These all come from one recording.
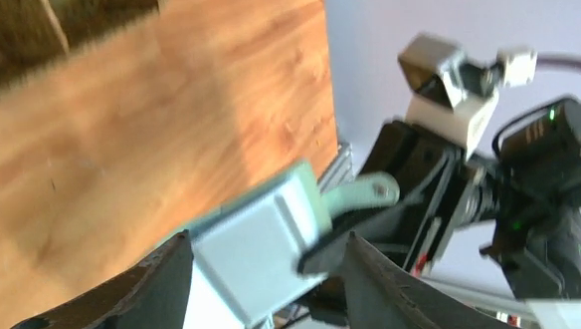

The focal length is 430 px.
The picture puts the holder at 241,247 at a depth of 24.9 cm.
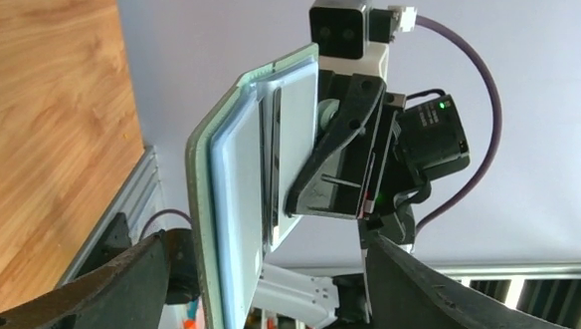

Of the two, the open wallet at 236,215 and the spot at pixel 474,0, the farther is the spot at pixel 474,0.
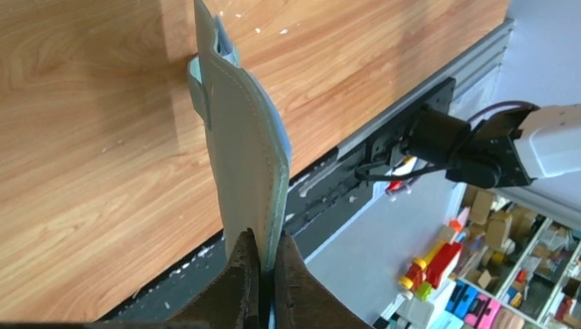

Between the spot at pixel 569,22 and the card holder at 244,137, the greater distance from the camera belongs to the spot at pixel 569,22.
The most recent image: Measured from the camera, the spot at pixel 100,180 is 24.3 cm away.
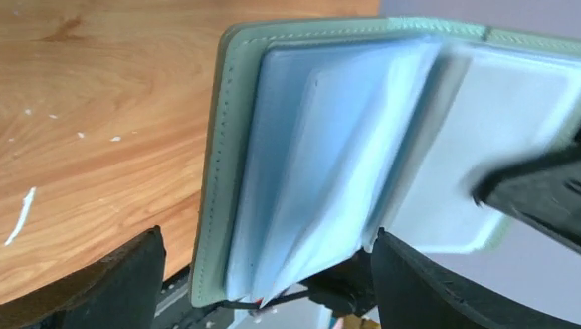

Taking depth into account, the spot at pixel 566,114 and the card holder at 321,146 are 10.4 cm apart.
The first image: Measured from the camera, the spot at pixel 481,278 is 82.5 cm away.
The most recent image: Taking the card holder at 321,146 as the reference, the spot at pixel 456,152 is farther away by 2.9 cm.
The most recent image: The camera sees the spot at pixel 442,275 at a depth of 10.4 cm.
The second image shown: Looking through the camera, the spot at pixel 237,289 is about 17.7 cm away.
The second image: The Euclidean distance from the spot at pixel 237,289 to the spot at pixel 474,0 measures 69.3 cm.
